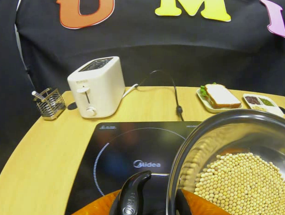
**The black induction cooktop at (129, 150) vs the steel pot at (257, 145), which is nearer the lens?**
the steel pot

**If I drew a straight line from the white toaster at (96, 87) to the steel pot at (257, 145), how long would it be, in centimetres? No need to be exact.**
roughly 38 cm

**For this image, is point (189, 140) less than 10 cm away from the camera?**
no

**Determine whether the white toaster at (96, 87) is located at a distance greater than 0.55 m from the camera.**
no

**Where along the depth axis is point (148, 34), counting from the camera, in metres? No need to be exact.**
roughly 0.54 m

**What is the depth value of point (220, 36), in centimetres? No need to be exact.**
roughly 51 cm

